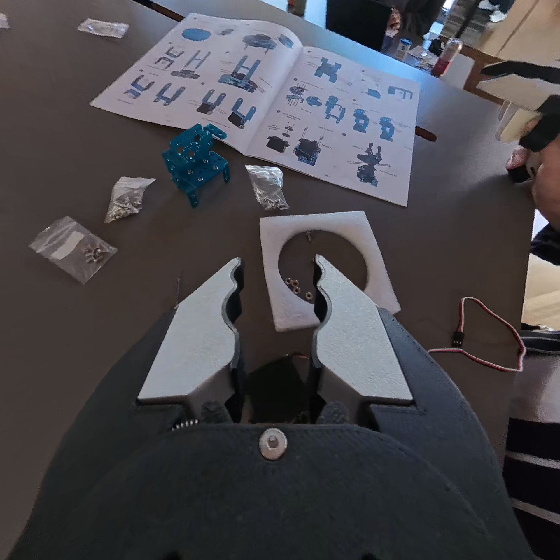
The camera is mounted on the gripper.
Seen from the camera, the spot at 264,177 lies at a depth of 0.25 m.
A string stretched from the spot at 548,355 to the spot at 127,92 would measure 0.59 m.
Of the spot at 127,92 and the spot at 211,154, the shallower in depth is the spot at 211,154.
The actual distance between the spot at 211,154 and the spot at 264,177 is close to 0.06 m.
The spot at 321,359 has a depth from the camera of 0.07 m.
In this image, the depth of the spot at 297,260 is roughly 0.24 m.
The spot at 174,122 appears at a camera distance of 0.29 m.
The camera is separated from the spot at 548,355 by 0.25 m.
